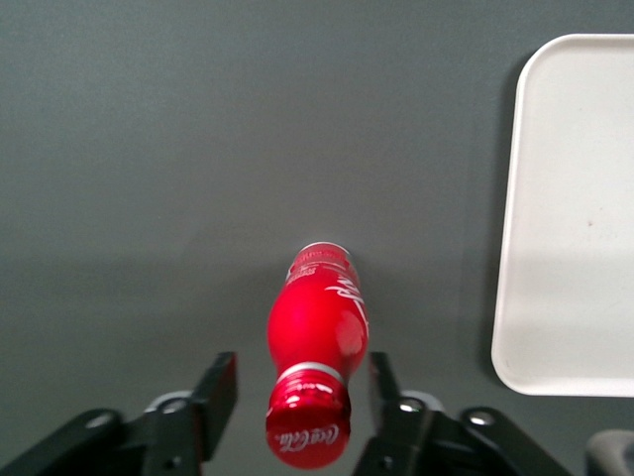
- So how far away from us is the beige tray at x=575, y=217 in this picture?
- 28.2cm
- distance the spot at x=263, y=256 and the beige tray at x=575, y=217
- 23.5cm
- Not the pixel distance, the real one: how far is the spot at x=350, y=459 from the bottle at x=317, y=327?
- 22.2cm
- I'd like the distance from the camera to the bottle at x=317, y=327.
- 15.4cm
